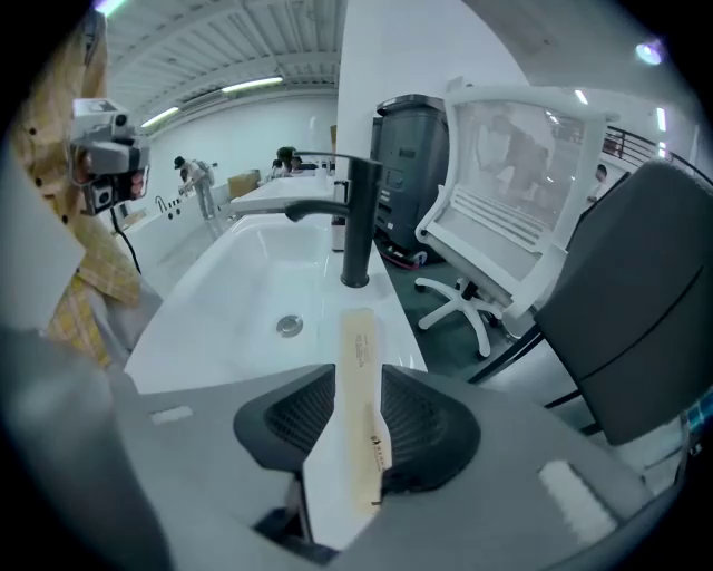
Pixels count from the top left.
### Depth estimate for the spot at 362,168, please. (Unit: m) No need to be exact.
The spot at 362,168 lies at roughly 0.16 m from the camera.

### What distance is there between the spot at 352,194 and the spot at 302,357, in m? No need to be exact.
Straight-line distance, the spot at 352,194 to the spot at 302,357: 0.29 m.

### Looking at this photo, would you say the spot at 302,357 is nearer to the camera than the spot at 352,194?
no

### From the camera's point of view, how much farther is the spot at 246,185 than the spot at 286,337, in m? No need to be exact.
Behind the spot at 286,337, at a greater camera distance, sits the spot at 246,185, by 2.75 m.

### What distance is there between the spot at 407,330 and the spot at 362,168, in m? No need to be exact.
Between the spot at 407,330 and the spot at 362,168, the distance is 0.20 m.

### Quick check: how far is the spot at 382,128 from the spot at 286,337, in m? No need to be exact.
The segment joining the spot at 382,128 and the spot at 286,337 has a length of 1.30 m.

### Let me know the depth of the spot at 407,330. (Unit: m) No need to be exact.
The camera sees the spot at 407,330 at a depth of 0.20 m.

